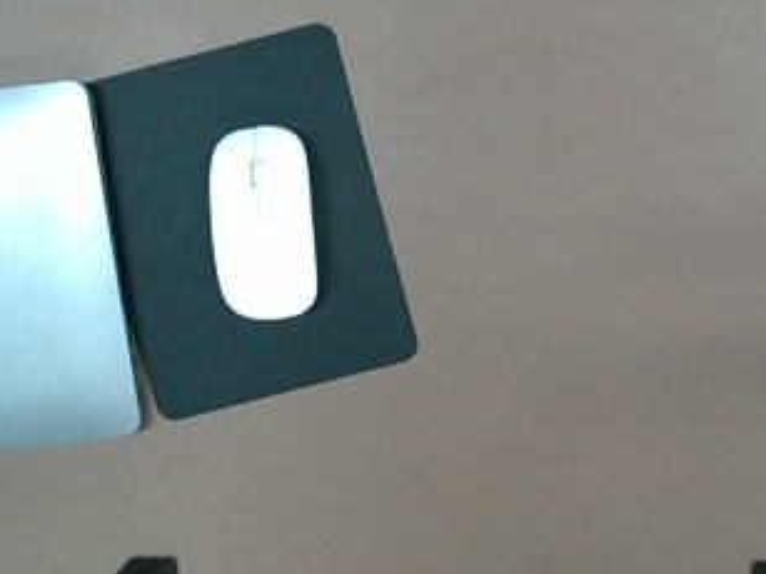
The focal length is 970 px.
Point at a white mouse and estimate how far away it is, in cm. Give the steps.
Pixel: (263, 240)
Opposite edges: (254, 129), (270, 318)
Size in the image = √((270 - 254)² + (318 - 129)²) = 190 px
Physical size ≈ 11.1 cm
Distance from the camera = focal length × physical size / size in the image = 970 × 11.1 / 190 = 56.7 cm
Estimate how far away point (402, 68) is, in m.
0.574
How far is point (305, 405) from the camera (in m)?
0.589
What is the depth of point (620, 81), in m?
0.580
